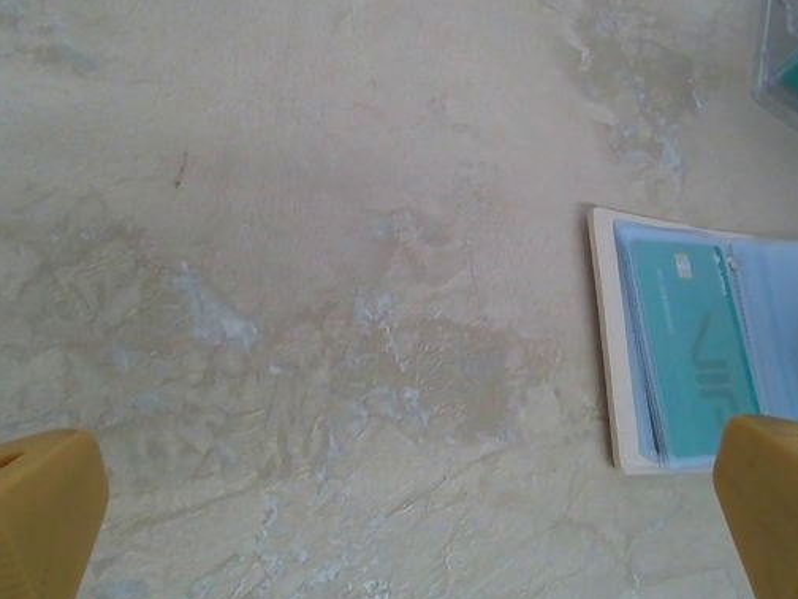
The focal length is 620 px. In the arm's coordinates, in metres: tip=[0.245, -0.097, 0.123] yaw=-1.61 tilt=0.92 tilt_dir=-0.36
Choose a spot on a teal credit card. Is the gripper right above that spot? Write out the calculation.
Teal credit card: pixel (686, 346)
Spot straight below the gripper: (265, 463)
Gap right in the picture ≈ 0.161 m
Gap up in the picture ≈ 0.045 m
Picture right, in the arm's axes = (cos(yaw), sin(yaw)) = (cos(-1.61), sin(-1.61)) = (-0.039, -0.999)
Picture up, in the arm's axes = (-sin(yaw), cos(yaw)) = (0.999, -0.039)
Move = gap right × picture right + gap up × picture up = 0.161 × (-0.039, -0.999) + 0.045 × (0.999, -0.039) = (0.039, -0.163) m
Goal = tip + move = (0.245, -0.097) + (0.039, -0.163) = (0.284, -0.260) m
Distance to move = √(0.039² + (-0.163)²) = 0.168 m
Lined up (within 0.02 m)? 0.168 ≥ 0.02, so no
